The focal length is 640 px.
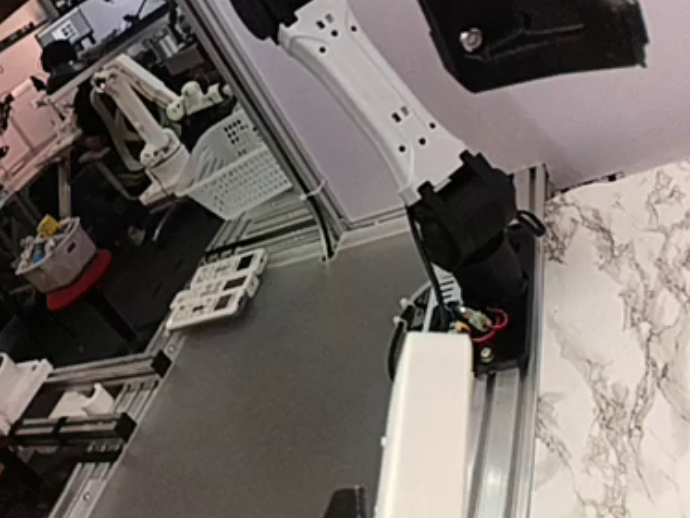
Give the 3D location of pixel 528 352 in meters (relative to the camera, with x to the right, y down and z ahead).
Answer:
(0.159, 0.083, 0.538)

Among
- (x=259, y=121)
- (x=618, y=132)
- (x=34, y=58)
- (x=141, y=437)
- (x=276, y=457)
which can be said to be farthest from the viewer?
(x=34, y=58)

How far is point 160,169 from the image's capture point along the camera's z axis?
1373 mm

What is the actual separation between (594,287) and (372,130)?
25.0cm

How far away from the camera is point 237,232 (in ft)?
3.58

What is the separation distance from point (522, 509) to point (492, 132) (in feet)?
1.51

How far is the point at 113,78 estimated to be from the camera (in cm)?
128.3

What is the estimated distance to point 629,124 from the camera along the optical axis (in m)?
0.68

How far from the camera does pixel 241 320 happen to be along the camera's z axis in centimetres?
83.5

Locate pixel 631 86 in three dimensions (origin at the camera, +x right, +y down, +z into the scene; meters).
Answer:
(0.322, -0.188, 0.646)

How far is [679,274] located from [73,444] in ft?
2.49

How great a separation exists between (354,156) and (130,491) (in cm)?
49.5

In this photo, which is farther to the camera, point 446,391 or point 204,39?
point 204,39

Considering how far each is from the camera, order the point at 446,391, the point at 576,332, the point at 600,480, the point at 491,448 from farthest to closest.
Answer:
the point at 576,332 > the point at 491,448 > the point at 600,480 > the point at 446,391

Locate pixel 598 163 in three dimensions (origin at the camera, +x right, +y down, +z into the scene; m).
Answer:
(0.306, -0.111, 0.722)

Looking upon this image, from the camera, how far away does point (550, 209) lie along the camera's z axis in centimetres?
68.2

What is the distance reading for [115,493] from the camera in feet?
2.20

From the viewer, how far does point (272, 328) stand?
78.6 cm

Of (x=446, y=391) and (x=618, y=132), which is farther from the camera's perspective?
(x=618, y=132)

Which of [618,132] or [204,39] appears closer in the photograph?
[618,132]

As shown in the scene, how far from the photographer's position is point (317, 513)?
0.52 m

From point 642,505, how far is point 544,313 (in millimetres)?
225

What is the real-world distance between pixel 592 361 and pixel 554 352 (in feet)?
0.13
